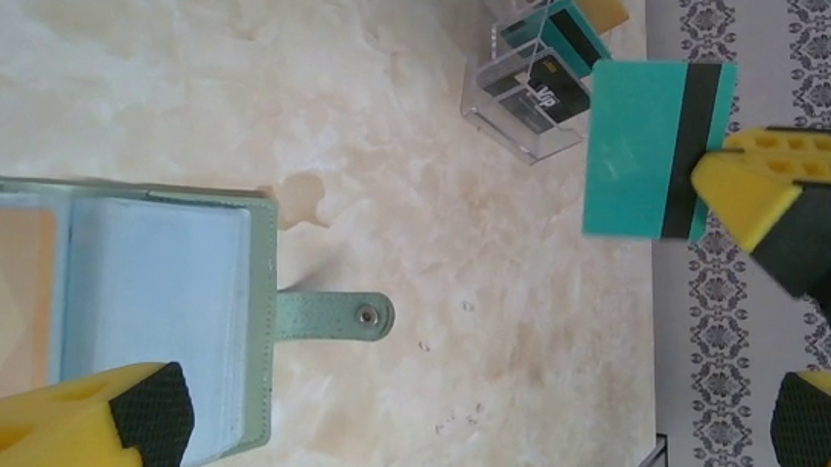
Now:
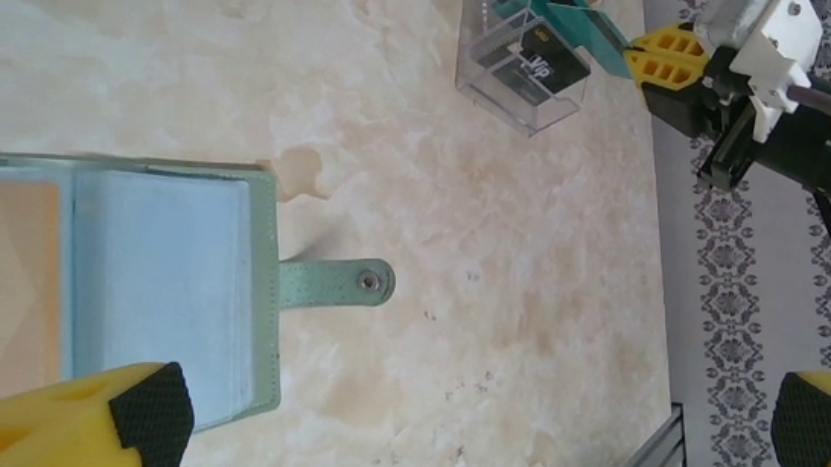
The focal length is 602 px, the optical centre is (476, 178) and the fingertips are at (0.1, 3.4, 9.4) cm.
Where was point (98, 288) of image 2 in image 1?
[90, 320]
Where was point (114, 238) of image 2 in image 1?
[110, 267]
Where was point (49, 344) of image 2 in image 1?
[36, 380]
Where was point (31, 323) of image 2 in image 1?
[18, 358]
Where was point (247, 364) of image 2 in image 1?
[239, 398]
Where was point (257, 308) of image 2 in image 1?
[252, 340]
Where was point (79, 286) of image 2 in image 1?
[71, 318]
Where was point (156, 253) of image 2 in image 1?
[152, 283]
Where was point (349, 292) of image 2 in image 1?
[346, 326]
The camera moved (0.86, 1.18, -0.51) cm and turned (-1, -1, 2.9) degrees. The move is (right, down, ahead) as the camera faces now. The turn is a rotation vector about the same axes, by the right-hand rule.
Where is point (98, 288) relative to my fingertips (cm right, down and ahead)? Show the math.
Same point in image 1: (90, 320)
Lens distortion: small
Corrected for the turn = (90, 320) rotated by (1, 1, -2.9) degrees = (113, 326)
Disparity in y = 326 - 288 = 38 px
Pixels from centre = 326 - 178 = 148 px
Depth = (focal length · move down - pixels from centre · move ahead) / disparity = (602 · 1.18 - 148 · (-0.51)) / 38 = (710.36 - (-75.48)) / 38 = 785.84 / 38 = 20.7 cm
Right of the camera ≈ -13.2 cm
Down from the camera ≈ 3.8 cm
Offset = (right, down, depth) - fingertips = (-13.2, 3.8, 20.7) - (0.1, 3.4, 9.4) = (-13.3, 0.4, 11.3) cm
Between the fingers? no
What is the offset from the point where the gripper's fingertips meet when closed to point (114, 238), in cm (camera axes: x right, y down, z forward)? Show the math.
Same point in image 1: (110, 267)
Lens distortion: small
Corrected for the turn = (110, 267) rotated by (1, 1, -2.9) degrees = (130, 273)
Disparity in y = 273 - 238 = 35 px
Pixels from centre = 273 - 178 = 95 px
Depth = (focal length · move down - pixels from centre · move ahead) / disparity = (602 · 1.18 - 95 · (-0.51)) / 35 = (710.36 - (-48.45)) / 35 = 758.81 / 35 = 21.7 cm
Right of the camera ≈ -13.2 cm
Down from the camera ≈ 2.2 cm
Offset = (right, down, depth) - fingertips = (-13.2, 2.2, 21.7) - (0.1, 3.4, 9.4) = (-13.3, -1.2, 12.3) cm
Between the fingers? no
